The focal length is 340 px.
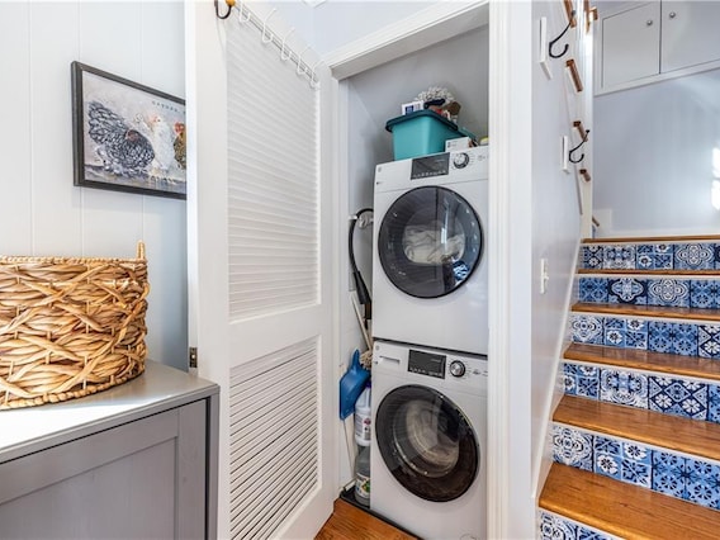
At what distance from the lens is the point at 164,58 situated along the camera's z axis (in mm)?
1059

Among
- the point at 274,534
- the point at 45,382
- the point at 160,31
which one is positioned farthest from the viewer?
the point at 274,534

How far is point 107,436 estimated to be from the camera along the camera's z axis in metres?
0.54

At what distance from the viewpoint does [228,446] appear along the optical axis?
3.41 feet

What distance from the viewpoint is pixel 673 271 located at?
1521 mm

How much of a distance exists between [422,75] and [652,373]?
67.6 inches

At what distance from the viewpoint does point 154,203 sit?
1035 mm

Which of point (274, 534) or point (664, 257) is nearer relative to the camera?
point (274, 534)

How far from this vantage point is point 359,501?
170 cm

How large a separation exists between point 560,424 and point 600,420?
5.3 inches

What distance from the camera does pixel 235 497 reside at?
1.07m

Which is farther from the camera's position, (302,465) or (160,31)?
(302,465)

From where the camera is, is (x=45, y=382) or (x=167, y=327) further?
(x=167, y=327)

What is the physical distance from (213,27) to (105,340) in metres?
0.86

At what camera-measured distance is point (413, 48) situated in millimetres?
1411

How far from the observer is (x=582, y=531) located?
1.00m

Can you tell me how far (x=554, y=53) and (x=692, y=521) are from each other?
1646 mm

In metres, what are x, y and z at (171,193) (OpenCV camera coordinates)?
(-0.56, -0.23, 1.06)

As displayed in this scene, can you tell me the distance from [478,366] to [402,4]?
4.80ft

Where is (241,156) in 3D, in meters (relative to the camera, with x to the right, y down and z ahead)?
(-0.37, -0.36, 1.09)

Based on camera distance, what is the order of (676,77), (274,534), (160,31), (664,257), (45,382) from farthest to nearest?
1. (676,77)
2. (664,257)
3. (274,534)
4. (160,31)
5. (45,382)

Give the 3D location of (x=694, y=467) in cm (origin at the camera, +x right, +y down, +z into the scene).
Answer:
(103, 61, 100)

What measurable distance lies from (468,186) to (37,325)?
1312mm
